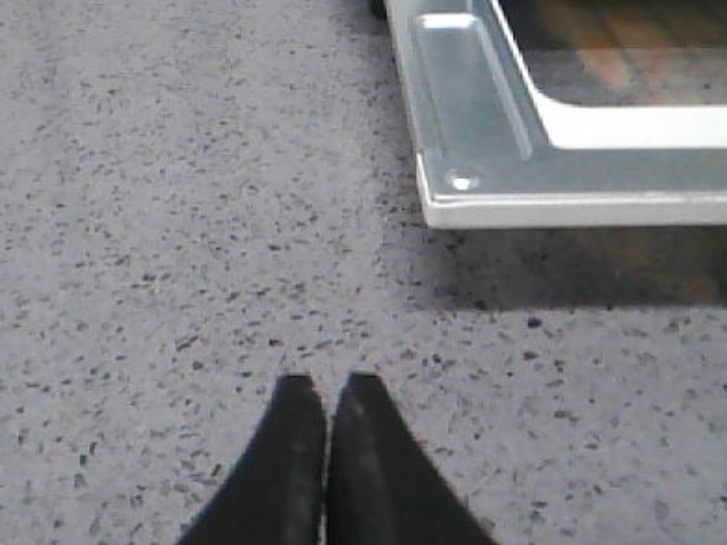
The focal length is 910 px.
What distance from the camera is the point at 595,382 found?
19.6cm

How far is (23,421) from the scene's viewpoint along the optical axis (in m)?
0.187

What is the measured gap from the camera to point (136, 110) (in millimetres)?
287

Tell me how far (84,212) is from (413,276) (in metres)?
0.090

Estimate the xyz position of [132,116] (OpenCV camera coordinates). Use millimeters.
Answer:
(-73, -49, 283)

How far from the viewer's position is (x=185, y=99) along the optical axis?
0.959 feet

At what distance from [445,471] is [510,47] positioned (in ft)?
0.387

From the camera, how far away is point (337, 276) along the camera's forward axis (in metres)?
0.223

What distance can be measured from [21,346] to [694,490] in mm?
141

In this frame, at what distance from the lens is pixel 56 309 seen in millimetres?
213

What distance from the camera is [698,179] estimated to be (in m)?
0.196

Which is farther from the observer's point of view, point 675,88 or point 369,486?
point 675,88

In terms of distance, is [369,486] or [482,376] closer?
[369,486]

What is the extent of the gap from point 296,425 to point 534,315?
4.86 inches

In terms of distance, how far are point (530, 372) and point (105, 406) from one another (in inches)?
3.50

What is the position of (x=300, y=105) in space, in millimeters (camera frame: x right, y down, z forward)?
(-20, -54, 290)

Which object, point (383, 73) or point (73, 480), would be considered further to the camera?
point (383, 73)

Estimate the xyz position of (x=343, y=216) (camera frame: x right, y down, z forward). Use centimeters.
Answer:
(-0.5, -1.5, 24.1)

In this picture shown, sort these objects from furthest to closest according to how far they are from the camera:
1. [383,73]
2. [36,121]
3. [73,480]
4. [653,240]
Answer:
[383,73], [36,121], [653,240], [73,480]

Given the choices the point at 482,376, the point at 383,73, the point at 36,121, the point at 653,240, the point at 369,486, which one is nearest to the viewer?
the point at 369,486

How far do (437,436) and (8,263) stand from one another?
0.380ft

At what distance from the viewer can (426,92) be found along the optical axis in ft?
0.723

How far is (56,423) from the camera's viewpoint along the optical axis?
0.613 feet
